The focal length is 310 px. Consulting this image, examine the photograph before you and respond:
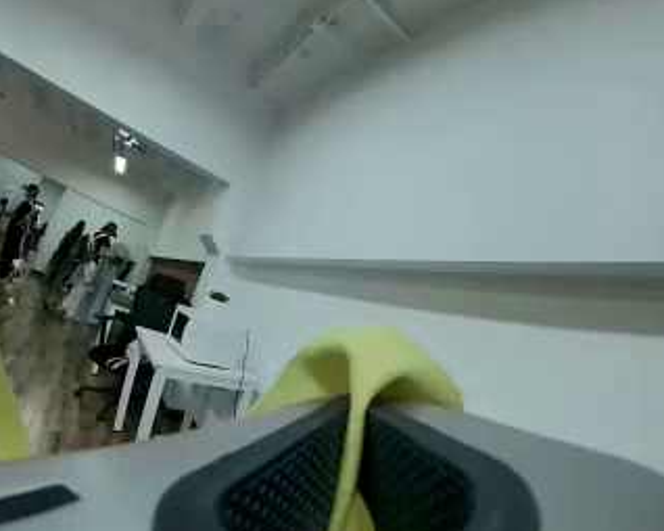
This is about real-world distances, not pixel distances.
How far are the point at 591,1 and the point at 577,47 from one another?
1.062 ft

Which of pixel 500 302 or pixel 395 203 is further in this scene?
pixel 395 203

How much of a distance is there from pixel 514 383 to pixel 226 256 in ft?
7.428

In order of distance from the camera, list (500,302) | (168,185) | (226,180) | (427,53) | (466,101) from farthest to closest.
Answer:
(168,185) > (226,180) > (427,53) > (466,101) > (500,302)

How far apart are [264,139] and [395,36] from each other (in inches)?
61.80

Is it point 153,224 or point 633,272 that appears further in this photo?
point 153,224

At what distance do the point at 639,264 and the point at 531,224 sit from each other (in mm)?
321

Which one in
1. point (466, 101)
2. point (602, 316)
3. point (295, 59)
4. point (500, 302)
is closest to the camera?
point (602, 316)

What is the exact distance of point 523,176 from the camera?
0.878 m

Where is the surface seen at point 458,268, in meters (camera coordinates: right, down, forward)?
(0.446, 0.017, 1.062)

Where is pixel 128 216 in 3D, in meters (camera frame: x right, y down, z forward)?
(-3.919, -0.862, 5.531)

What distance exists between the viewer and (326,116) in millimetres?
2168

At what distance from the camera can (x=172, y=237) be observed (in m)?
4.672

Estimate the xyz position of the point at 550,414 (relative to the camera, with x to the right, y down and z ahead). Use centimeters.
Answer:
(60.3, 44.1, 73.7)

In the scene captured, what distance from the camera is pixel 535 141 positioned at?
0.876 meters

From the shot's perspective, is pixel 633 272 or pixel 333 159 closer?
pixel 633 272

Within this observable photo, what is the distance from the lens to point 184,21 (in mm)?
2205

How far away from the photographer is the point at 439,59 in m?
1.422

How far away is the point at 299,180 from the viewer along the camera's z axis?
2060 mm

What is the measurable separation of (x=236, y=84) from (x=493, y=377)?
3036 mm

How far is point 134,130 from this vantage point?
7.064 feet

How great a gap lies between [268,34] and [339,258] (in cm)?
210.8

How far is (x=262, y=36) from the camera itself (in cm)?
224.3
